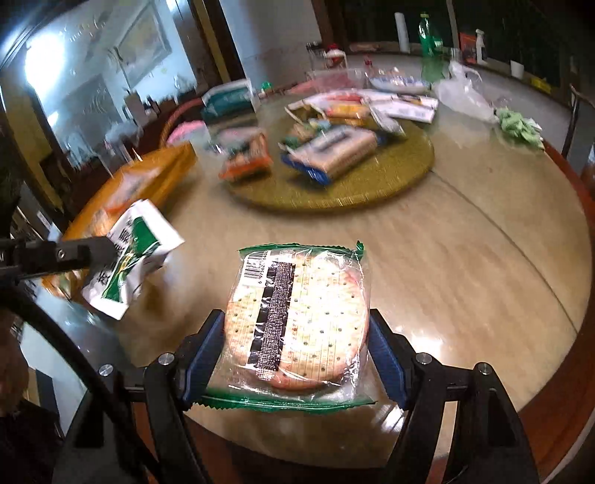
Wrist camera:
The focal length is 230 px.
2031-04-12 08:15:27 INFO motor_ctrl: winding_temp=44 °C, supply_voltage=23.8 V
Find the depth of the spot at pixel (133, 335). It's 18.7cm away.
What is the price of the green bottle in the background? The photo cannot show that.
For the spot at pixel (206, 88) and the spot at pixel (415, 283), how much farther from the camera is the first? Approximately 113.4cm.
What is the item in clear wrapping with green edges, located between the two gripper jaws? It is a packet of round, pale crackers or biscuits.
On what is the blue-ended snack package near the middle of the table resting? It is resting on a round, yellowish-green tray or turntable.
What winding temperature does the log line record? 44 °C.
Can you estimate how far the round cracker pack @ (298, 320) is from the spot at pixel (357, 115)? Roughly 33.7cm.
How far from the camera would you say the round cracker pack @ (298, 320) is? Depth: 9.7cm.
